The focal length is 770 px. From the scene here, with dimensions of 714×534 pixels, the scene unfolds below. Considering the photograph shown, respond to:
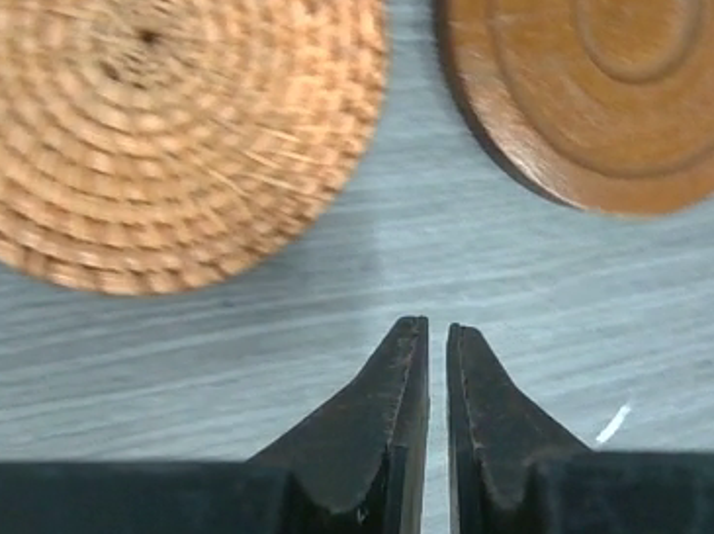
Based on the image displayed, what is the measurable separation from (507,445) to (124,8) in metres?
0.124

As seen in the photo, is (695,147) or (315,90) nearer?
(315,90)

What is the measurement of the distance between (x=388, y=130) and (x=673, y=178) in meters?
0.077

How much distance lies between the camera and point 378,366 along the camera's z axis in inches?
4.54

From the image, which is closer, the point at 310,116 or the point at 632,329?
the point at 310,116

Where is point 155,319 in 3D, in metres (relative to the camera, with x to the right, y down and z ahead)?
(-0.045, 0.012, 0.180)

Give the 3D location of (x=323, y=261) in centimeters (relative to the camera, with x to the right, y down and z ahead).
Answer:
(-0.8, -0.2, 18.7)

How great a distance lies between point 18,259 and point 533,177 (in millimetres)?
116

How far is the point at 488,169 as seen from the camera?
0.631ft

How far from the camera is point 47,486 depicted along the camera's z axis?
3.6 centimetres

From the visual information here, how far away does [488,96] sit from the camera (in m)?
0.179

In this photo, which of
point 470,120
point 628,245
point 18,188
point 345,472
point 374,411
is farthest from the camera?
point 628,245

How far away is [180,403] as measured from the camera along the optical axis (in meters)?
0.185

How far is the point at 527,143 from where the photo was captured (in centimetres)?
18.3

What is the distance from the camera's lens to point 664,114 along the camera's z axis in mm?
192

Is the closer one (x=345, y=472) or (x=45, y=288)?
(x=345, y=472)

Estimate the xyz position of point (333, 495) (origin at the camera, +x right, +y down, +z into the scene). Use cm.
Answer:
(-0.2, 1.9, 6.6)

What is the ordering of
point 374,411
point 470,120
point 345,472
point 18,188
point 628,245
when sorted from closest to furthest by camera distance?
point 345,472
point 374,411
point 18,188
point 470,120
point 628,245

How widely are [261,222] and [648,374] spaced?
0.121 m

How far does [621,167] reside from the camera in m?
0.191

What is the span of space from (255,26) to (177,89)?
22 millimetres

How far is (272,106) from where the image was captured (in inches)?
6.75
